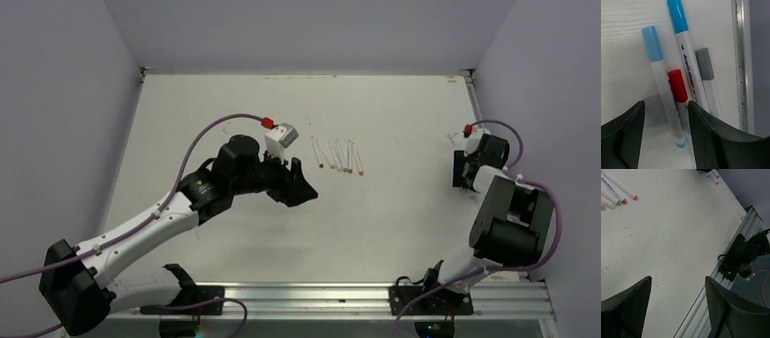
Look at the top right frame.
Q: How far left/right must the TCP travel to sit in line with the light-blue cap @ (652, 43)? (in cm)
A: Left by 1.2 cm.
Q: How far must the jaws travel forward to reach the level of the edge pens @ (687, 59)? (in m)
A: About 0.026 m.
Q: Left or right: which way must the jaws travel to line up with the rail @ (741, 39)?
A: Right.
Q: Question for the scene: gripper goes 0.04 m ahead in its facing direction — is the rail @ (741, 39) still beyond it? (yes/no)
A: Yes.
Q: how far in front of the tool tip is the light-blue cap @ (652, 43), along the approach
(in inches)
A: About 1.2 in.
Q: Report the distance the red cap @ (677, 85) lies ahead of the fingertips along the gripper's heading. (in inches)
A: About 0.3 in.
